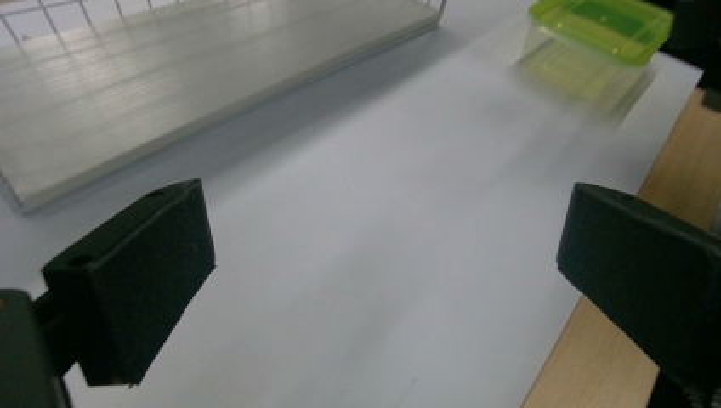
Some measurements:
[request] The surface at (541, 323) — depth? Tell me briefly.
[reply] The depth is 20.6 centimeters.
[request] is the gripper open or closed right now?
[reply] it's open
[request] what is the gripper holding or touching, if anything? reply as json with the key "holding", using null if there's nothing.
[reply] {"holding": null}
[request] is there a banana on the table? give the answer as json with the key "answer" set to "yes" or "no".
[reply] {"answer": "no"}
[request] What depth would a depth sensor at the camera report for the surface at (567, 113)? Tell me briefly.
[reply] Around 34.0 centimeters.
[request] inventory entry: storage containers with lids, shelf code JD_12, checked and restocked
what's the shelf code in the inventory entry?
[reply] JD_12
